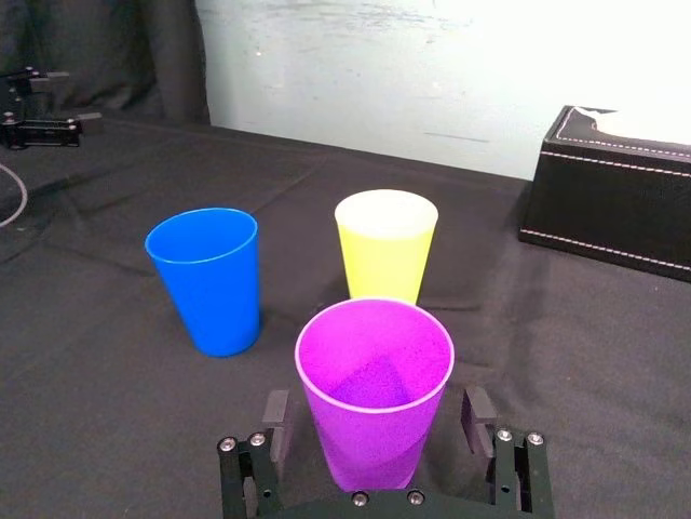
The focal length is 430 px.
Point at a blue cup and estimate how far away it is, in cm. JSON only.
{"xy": [207, 279], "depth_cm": 23.3}
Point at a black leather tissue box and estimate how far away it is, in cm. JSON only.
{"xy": [615, 207], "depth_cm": 33.8}
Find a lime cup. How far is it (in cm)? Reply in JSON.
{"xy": [385, 244], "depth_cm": 24.3}
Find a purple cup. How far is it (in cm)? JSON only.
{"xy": [375, 390], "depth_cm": 22.1}
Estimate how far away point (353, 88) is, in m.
0.846
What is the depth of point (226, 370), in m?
0.271
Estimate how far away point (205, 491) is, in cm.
20.7
